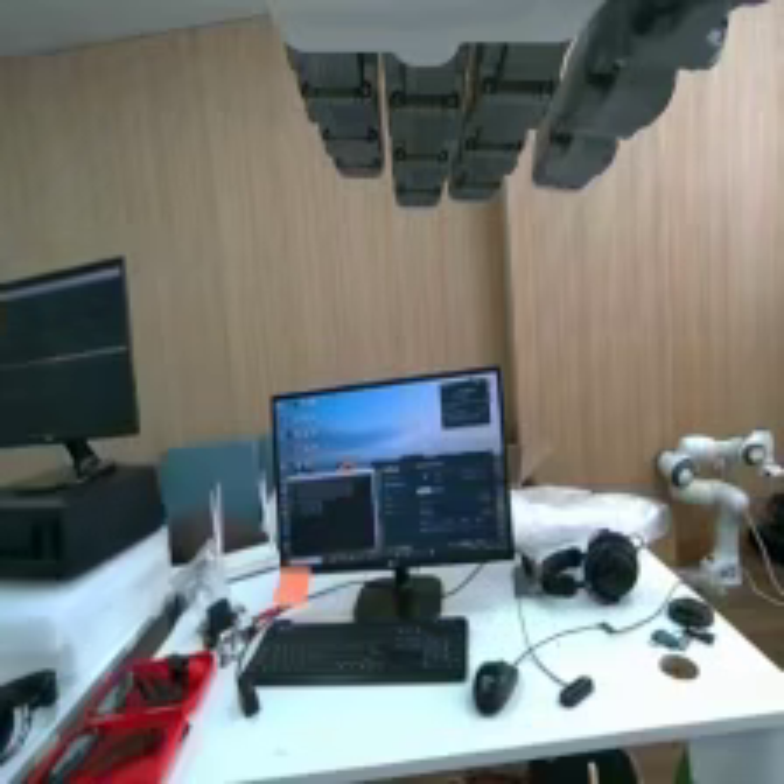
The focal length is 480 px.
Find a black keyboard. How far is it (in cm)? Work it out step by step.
Location: (397, 652)
Opposite edges: (257, 652), (467, 652)
Apparent span = 467 - 257 = 210 px
Actual span ≈ 43.2 cm
Depth = focal length × actual span / apparent span = 480 × 43.2 / 210 = 98.7 cm
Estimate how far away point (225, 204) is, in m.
2.559
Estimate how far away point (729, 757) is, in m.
0.737
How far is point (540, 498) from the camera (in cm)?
119.4
